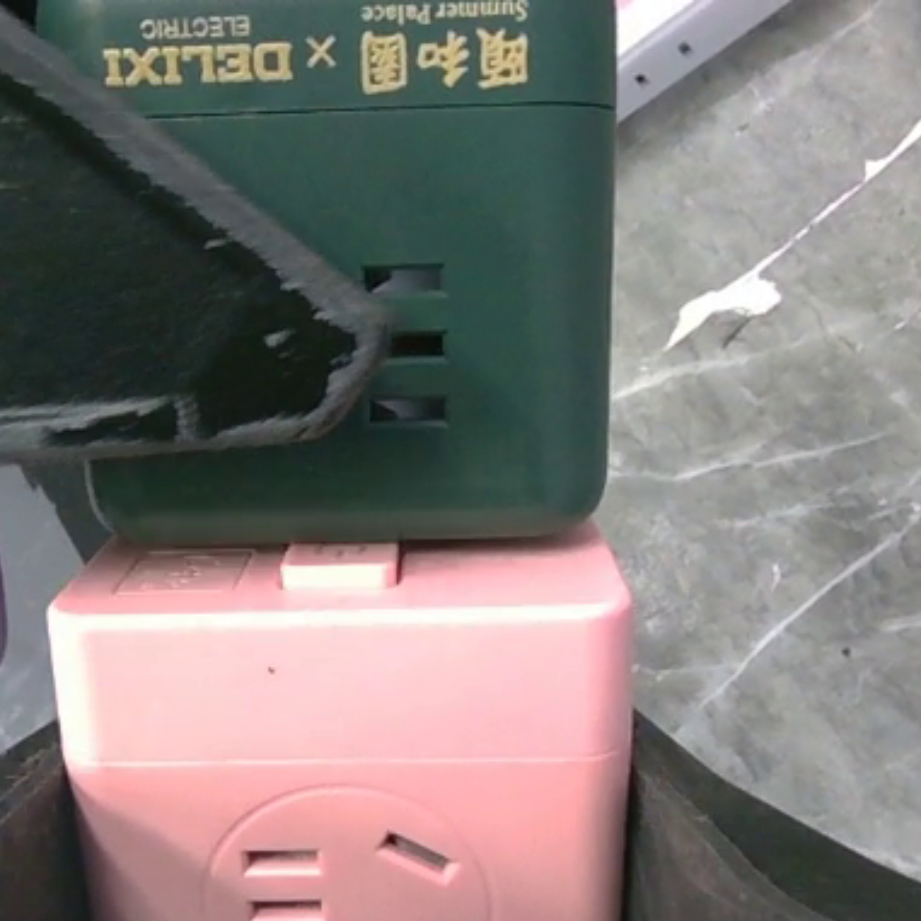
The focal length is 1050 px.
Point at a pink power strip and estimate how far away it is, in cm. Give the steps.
Position in the image: (346, 702)
Edge pixels: (78, 802), (624, 802)
Span in the image = 624 − 78 = 546 px
True span ≈ 5.6 cm
Distance = focal length × true span ÷ span in the image = 1050 × 5.6 ÷ 546 = 10.8 cm
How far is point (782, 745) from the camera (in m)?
0.288
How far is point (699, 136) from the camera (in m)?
0.289
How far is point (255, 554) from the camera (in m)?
0.112
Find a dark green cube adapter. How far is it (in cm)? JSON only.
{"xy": [404, 122], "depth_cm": 9.6}
